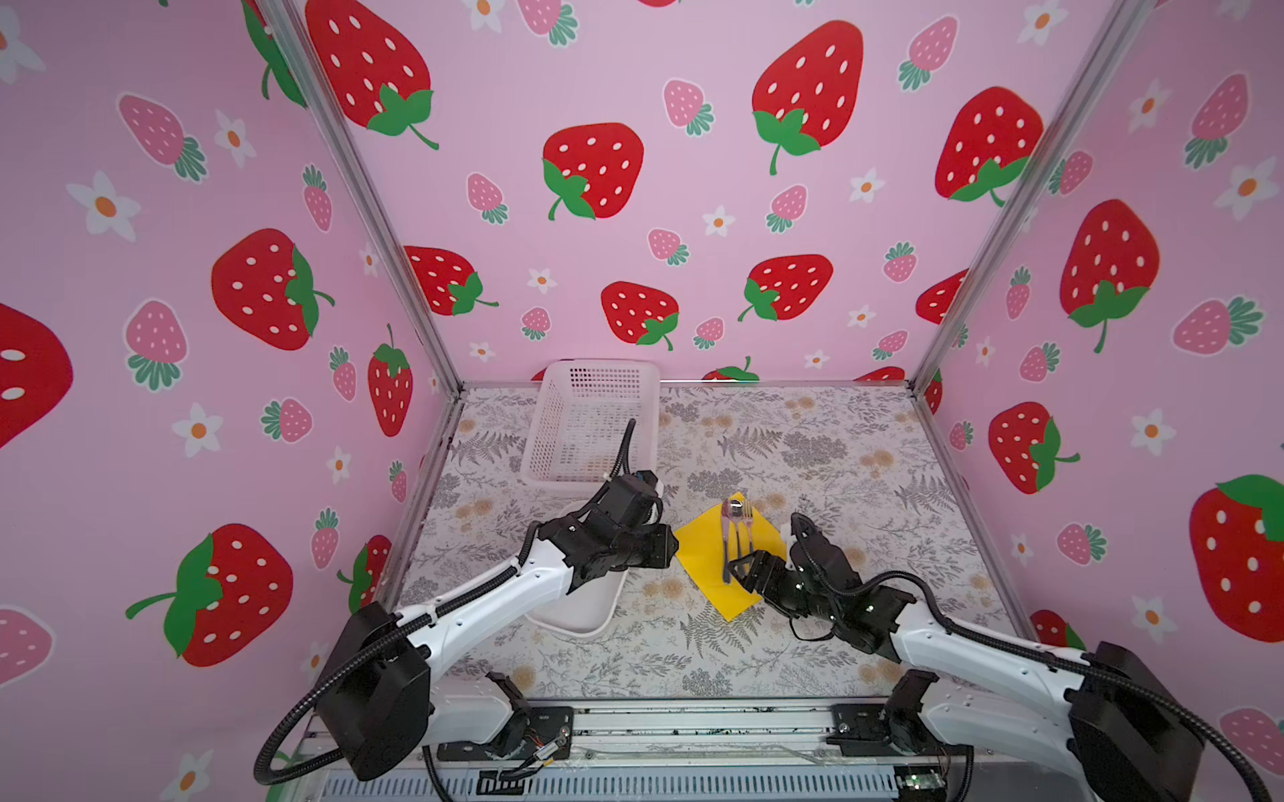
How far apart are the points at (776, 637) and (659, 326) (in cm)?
71.2
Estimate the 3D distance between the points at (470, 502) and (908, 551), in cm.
89.2
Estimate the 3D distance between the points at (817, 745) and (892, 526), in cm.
44.3
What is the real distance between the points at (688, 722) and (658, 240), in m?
0.878
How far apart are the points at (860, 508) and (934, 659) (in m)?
0.481
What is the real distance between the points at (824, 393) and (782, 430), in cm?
17.0
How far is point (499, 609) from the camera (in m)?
0.490
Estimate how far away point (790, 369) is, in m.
1.256
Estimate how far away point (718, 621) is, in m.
0.870
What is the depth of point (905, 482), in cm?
106.5
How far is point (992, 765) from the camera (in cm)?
72.9
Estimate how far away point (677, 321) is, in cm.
114.4
